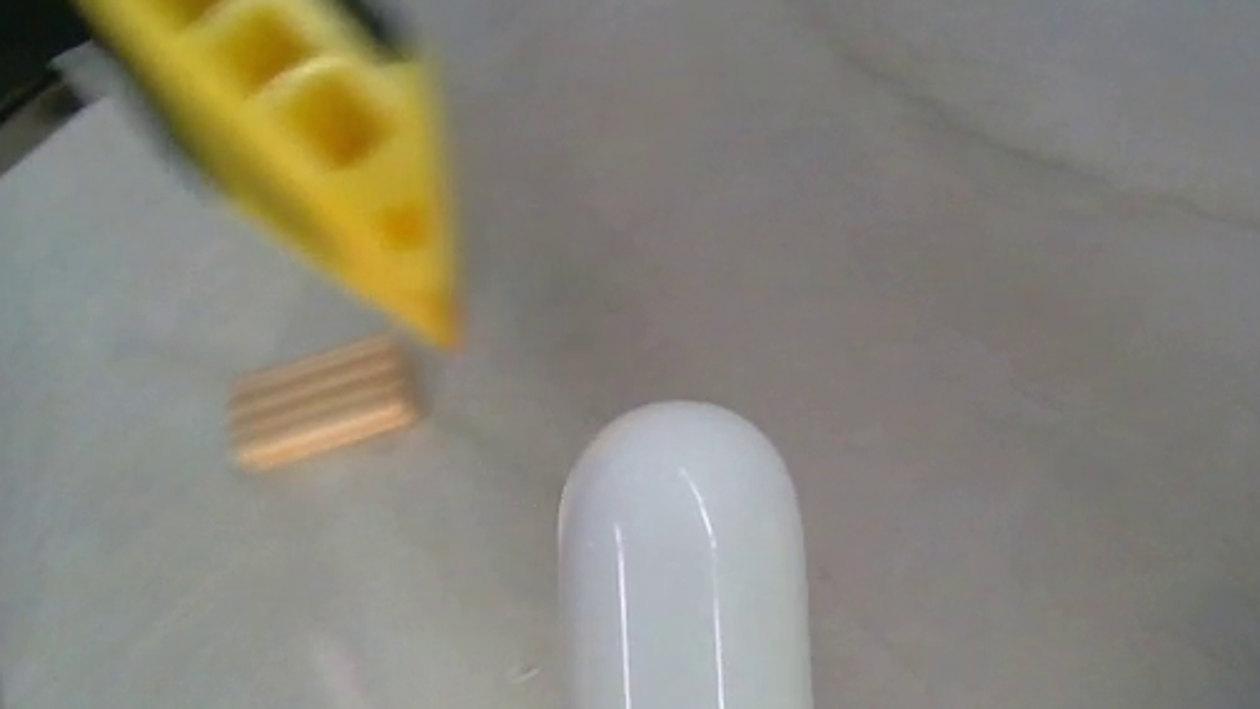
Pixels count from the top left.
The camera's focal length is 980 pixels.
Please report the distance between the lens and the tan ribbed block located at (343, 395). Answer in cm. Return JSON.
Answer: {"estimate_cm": 31.4}
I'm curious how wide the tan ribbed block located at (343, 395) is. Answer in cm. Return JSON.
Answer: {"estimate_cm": 3.1}
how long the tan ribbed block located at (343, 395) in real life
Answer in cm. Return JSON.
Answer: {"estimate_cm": 6.1}
